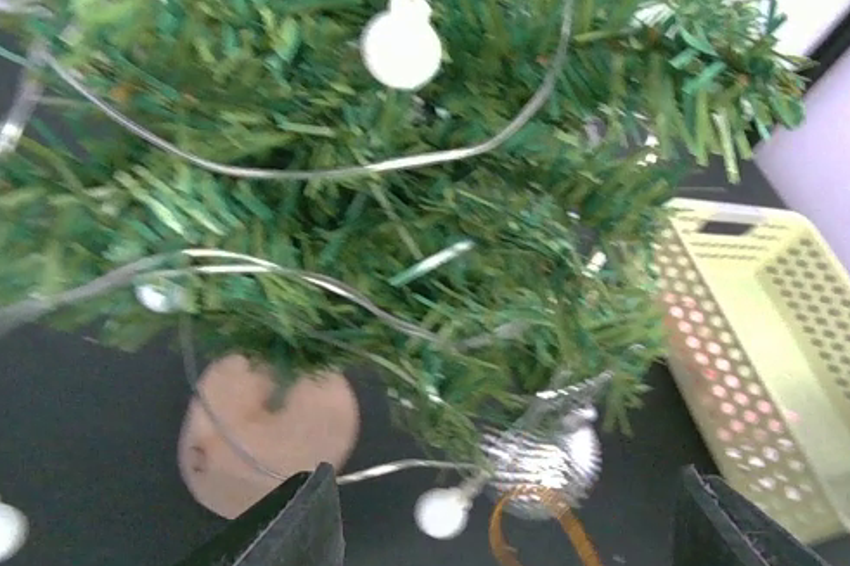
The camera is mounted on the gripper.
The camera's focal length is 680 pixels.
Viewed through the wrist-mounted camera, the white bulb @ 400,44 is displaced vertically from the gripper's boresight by 5.5 cm up.
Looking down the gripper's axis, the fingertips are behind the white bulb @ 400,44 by 6.6 cm.
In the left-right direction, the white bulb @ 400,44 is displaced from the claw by 2.2 cm to the left.
